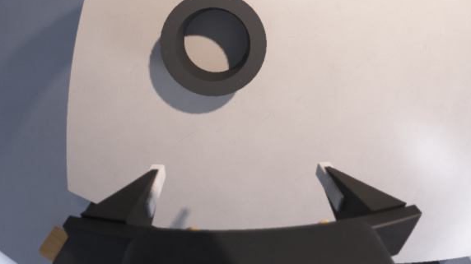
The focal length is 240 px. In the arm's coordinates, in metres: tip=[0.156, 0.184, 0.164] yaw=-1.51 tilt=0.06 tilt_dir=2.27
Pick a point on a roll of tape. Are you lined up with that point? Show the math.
Roll of tape: pixel (192, 71)
Spot straight below the gripper: (237, 85)
Offset right in the picture ≈ -0.049 m
Offset up in the picture ≈ 0.012 m
Picture right, in the arm's axes = (cos(yaw), sin(yaw)) = (cos(-1.51), sin(-1.51)) = (0.061, -0.998)
Picture up, in the arm's axes = (-sin(yaw), cos(yaw)) = (0.998, 0.061)
Move = offset right × picture right + offset up × picture up = -0.049 × (0.061, -0.998) + 0.012 × (0.998, 0.061) = (0.009, 0.050) m
Target = tip + move = (0.156, 0.184) + (0.009, 0.050) = (0.165, 0.234) m
Distance to move = √(0.009² + 0.050²) = 0.051 m
Lined up (within 0.02 m)? 0.051 ≥ 0.02, so no
